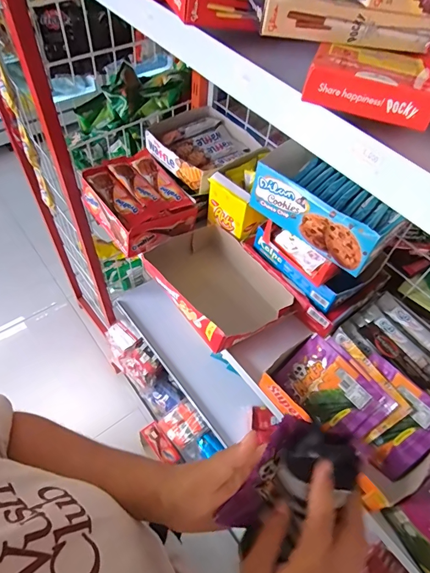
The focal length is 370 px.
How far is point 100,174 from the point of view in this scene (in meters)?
0.692

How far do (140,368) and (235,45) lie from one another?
0.967 metres

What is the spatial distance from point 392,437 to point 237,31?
19.51 inches

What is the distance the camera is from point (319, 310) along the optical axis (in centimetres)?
58.4

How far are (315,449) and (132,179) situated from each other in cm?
55.0

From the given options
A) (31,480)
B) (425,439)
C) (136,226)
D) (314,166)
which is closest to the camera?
(31,480)

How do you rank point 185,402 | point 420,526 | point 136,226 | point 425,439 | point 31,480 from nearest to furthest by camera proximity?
1. point 31,480
2. point 420,526
3. point 425,439
4. point 136,226
5. point 185,402

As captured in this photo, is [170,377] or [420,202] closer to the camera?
[420,202]

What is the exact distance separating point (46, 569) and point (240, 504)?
0.161m

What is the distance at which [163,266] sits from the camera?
64.1cm

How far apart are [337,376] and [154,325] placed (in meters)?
0.769

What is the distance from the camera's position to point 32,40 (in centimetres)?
58.9

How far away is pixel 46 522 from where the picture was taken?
226 mm

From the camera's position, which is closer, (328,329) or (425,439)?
(425,439)

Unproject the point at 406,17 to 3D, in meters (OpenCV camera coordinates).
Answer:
(0.127, -0.179, 0.248)

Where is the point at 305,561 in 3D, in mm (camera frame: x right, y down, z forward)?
(67, 205, 278)

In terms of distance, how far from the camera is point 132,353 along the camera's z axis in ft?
3.817

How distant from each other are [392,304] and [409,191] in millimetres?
427

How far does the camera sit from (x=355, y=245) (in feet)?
1.529

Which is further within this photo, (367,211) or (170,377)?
(170,377)

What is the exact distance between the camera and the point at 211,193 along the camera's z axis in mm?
661

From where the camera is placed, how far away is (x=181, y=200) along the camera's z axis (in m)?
0.667

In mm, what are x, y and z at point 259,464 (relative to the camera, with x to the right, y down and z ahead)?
(37, 150, 314)
